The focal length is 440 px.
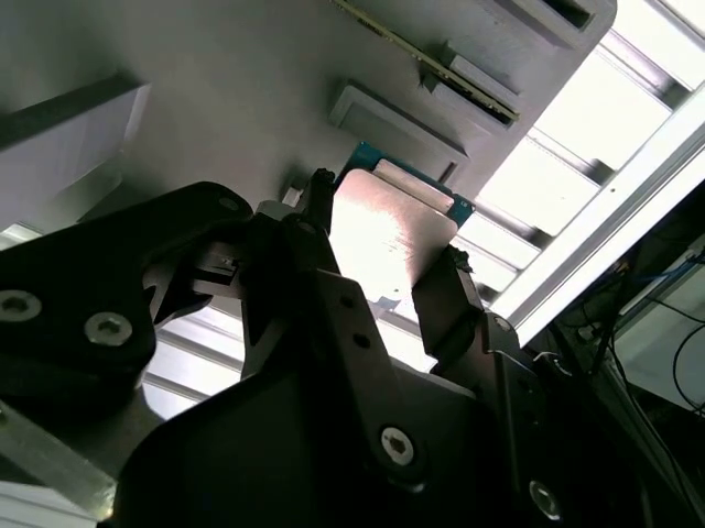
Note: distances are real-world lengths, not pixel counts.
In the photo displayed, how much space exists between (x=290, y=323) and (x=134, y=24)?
143 millimetres

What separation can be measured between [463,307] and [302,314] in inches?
2.38

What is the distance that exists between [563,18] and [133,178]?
17.9 centimetres

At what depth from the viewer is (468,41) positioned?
16.2 centimetres

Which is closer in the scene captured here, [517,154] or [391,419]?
[391,419]

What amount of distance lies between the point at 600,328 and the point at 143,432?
137.0 cm

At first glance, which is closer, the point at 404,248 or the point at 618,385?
the point at 404,248

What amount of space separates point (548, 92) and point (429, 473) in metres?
0.160

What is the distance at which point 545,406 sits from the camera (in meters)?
0.090

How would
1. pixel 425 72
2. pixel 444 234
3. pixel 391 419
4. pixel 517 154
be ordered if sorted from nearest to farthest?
pixel 391 419 < pixel 444 234 < pixel 425 72 < pixel 517 154

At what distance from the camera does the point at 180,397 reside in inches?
11.14

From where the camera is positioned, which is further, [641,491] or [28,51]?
[28,51]

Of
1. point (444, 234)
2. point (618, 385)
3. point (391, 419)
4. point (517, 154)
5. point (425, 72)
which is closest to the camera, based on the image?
point (391, 419)

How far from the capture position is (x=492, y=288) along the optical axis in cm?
23.4

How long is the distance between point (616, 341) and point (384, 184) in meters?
1.274

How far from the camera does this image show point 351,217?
0.464 feet

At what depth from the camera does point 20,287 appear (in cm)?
6.3

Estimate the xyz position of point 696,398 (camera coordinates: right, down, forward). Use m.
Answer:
(1.041, 0.412, 1.299)

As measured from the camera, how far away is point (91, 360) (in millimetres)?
59

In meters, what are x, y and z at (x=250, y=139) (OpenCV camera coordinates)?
(-0.042, -0.052, 0.184)

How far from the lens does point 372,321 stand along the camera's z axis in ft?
0.279

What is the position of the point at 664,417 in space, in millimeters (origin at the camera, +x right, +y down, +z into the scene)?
(1047, 520, 1440)

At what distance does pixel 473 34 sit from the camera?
0.160m
